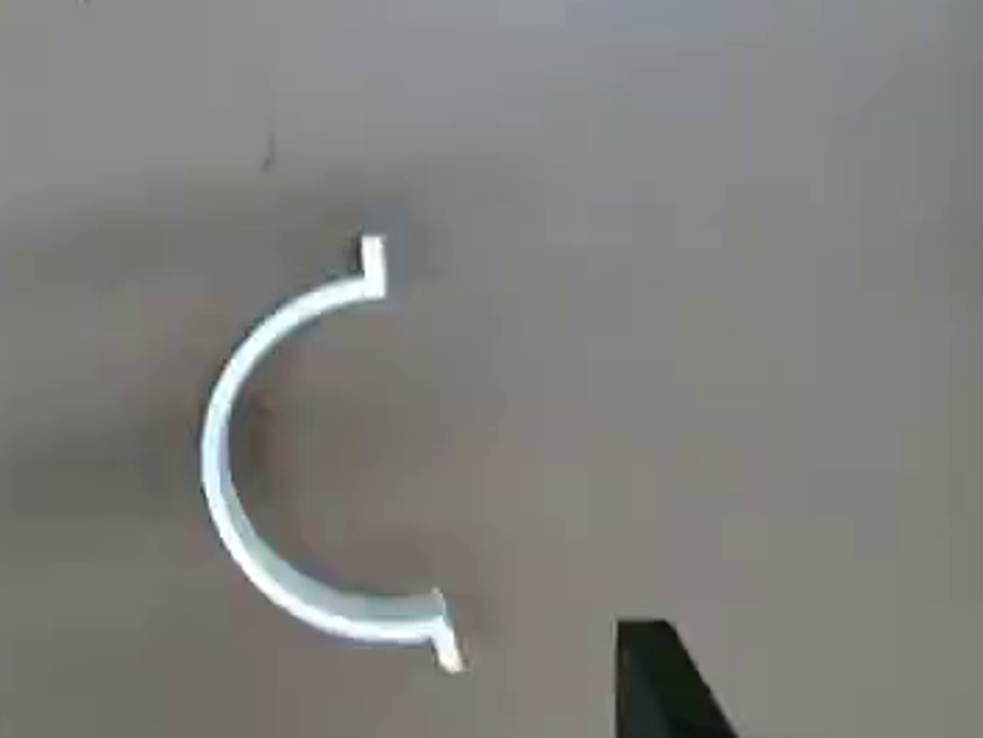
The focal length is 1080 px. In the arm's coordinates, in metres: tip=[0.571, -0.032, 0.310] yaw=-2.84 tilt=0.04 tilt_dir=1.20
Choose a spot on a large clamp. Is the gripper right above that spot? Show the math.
Large clamp: pixel (218, 458)
Going straight down, the gripper lands at: (369, 277)
Error right in the image ≈ -0.065 m
Error up in the image ≈ -0.078 m
Image right, in the arm's axes = (cos(yaw), sin(yaw)) = (cos(-2.84), sin(-2.84)) = (-0.955, -0.297)
Image up, in the arm's axes = (-sin(yaw), cos(yaw)) = (0.297, -0.955)
Move = error right × image right + error up × image up = -0.065 × (-0.955, -0.297) + (-0.078) × (0.297, -0.955) = (0.039, 0.094) m
Goal = tip + move = (0.571, -0.032) + (0.039, 0.094) = (0.610, 0.062) m
Length of the move = √(0.039² + 0.094²) = 0.102 m
Lined up (within 0.02 m)? 0.102 ≥ 0.02, so no
